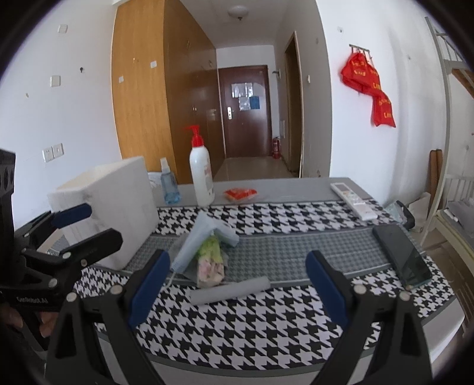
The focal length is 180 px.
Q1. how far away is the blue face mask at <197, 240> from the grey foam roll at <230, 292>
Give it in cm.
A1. 8.1 cm.

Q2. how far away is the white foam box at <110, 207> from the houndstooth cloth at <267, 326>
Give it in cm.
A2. 28.0 cm.

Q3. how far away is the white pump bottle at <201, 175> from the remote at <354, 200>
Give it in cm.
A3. 36.9 cm.

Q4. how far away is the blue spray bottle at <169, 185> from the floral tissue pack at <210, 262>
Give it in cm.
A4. 29.5 cm.

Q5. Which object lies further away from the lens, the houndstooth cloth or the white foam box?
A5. The white foam box.

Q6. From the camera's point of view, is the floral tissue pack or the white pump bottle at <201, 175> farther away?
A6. The white pump bottle.

